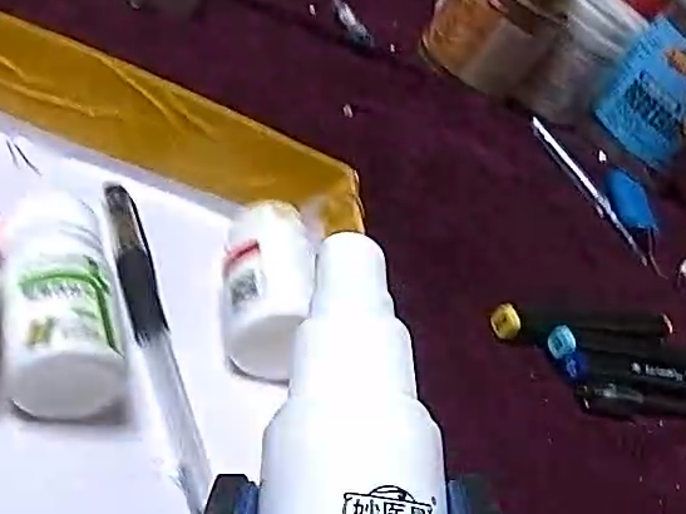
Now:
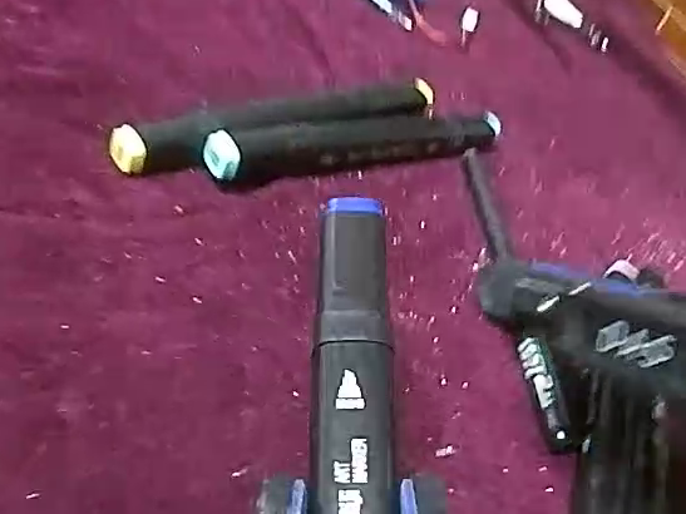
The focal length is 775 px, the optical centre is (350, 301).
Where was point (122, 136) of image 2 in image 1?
[505, 310]
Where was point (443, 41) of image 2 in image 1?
[665, 279]
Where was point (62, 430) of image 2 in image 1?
hidden
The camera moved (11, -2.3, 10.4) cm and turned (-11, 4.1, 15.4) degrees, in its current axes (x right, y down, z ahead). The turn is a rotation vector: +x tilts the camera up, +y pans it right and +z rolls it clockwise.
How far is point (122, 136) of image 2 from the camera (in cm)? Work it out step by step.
Same point in image 1: (505, 310)
Lens distortion: too large to triangulate
Depth ≈ 24.2 cm
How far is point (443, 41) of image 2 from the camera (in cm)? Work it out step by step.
Same point in image 1: (665, 279)
Lens distortion: too large to triangulate
Depth ≈ 40.6 cm
